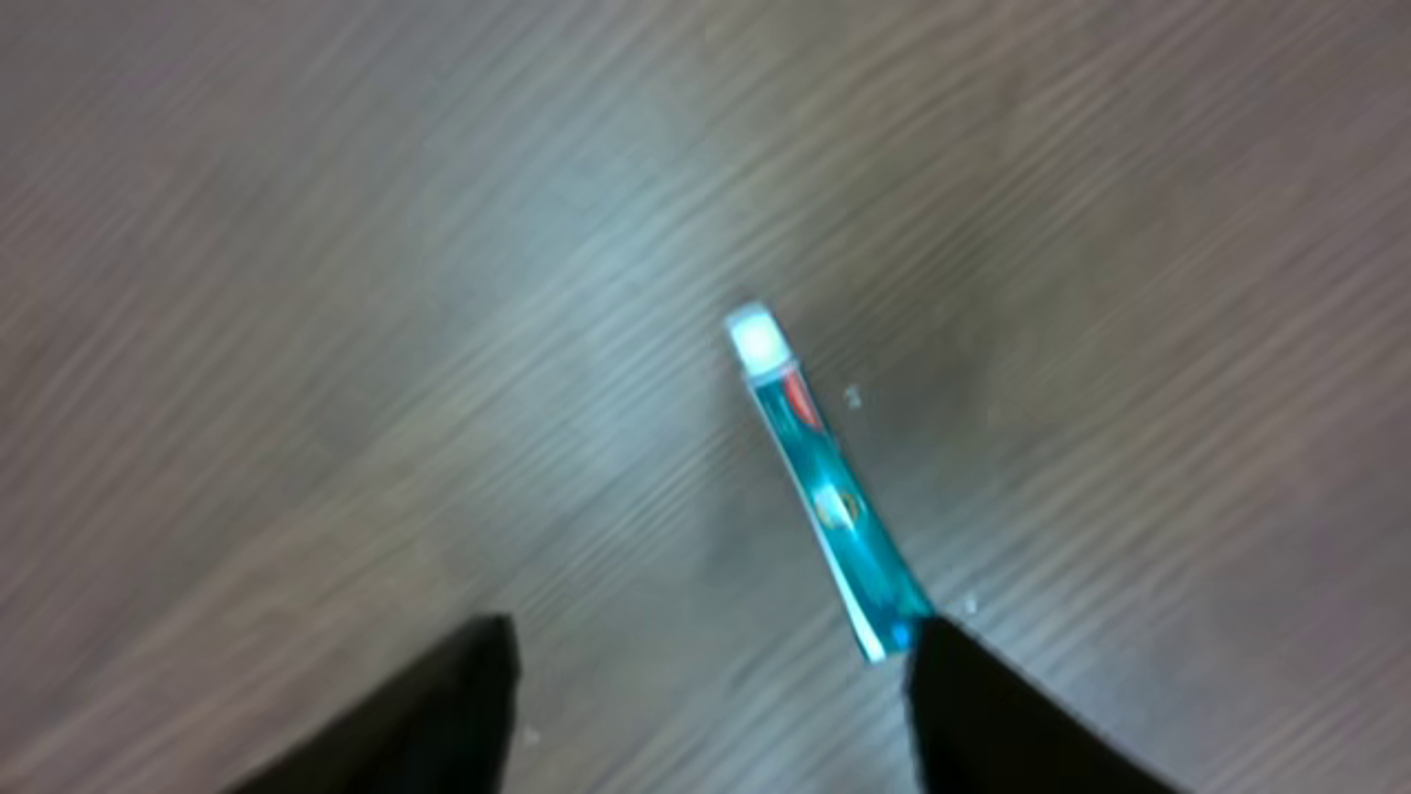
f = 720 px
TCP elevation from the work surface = 7.3 inches
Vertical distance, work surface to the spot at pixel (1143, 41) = 0.0 inches
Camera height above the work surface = 10.9 inches
